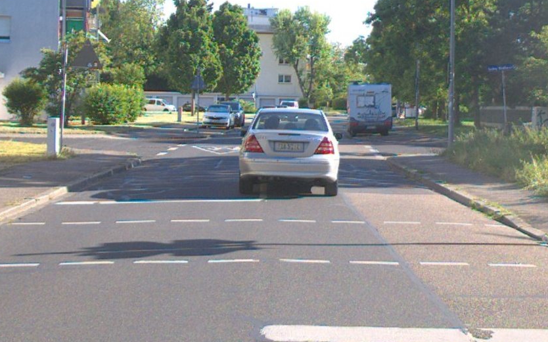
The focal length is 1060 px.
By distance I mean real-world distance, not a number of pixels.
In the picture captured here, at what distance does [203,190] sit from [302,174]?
3172 mm

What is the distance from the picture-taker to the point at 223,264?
10.5 metres

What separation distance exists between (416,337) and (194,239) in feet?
17.7

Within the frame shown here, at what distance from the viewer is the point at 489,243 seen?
40.2ft

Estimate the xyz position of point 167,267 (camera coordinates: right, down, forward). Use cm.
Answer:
(-99, 87, 1024)

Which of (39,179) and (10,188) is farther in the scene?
(39,179)

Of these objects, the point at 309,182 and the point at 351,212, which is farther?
the point at 309,182

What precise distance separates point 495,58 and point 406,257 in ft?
126

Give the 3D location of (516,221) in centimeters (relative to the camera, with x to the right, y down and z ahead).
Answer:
(337, 68, 1456)

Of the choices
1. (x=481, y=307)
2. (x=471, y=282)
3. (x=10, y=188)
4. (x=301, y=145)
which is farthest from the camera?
(x=10, y=188)

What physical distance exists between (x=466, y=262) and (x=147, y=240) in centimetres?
374

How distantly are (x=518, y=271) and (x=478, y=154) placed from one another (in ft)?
52.7

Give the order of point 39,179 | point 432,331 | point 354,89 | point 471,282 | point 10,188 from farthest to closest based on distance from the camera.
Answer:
1. point 354,89
2. point 39,179
3. point 10,188
4. point 471,282
5. point 432,331

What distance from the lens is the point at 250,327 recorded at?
746 centimetres

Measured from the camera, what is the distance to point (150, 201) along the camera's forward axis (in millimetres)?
17377

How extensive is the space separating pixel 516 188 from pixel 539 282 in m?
10.3

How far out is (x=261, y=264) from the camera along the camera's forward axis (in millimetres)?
10346

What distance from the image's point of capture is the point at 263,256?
1074 centimetres

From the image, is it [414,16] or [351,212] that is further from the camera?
[414,16]

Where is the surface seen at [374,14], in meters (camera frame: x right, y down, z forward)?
(5.39, -7.98, 56.17)

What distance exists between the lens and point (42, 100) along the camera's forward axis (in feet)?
177

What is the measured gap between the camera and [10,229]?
1383 centimetres

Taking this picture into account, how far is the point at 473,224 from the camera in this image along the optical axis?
14272mm
